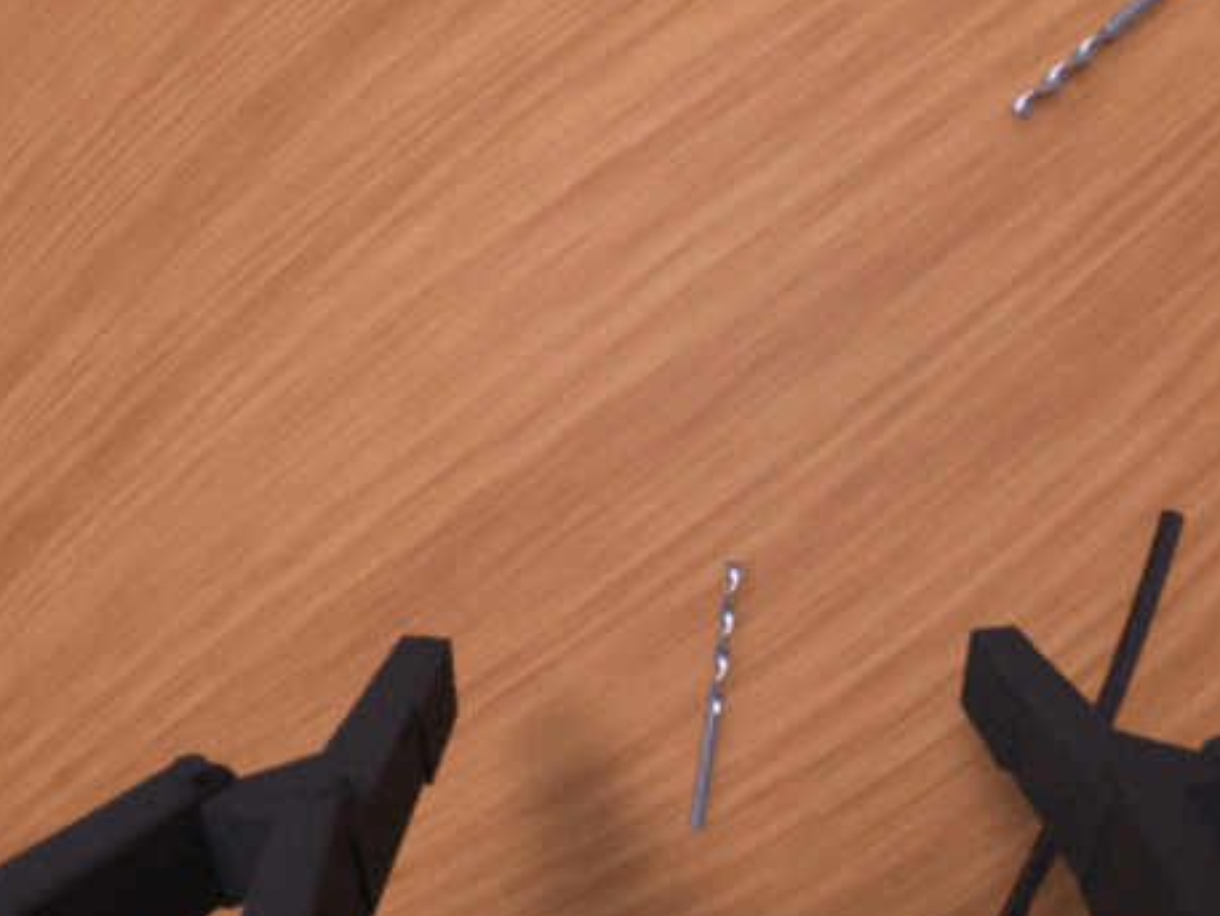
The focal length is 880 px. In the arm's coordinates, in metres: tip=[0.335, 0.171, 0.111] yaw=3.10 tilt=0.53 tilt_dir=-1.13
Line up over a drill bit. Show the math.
Drill bit: pixel (714, 703)
Going straight down, the gripper lands at: (748, 669)
Error right in the picture ≈ -0.006 m
Error up in the picture ≈ -0.006 m
Picture right, in the arm's axes = (cos(yaw), sin(yaw)) = (cos(3.10), sin(3.10)) = (-0.999, 0.042)
Picture up, in the arm's axes = (-sin(yaw), cos(yaw)) = (-0.042, -0.999)
Move = error right · picture right + error up · picture up = -0.006 · (-0.999, 0.042) + (-0.006) · (-0.042, -0.999) = (0.006, 0.006) m
Goal = tip + move = (0.335, 0.171) + (0.006, 0.006) = (0.341, 0.177) m
Length of the move = √(0.006² + 0.006²) = 0.008 m
Already lined up (within 0.02 m)? 0.008 < 0.02, so yes
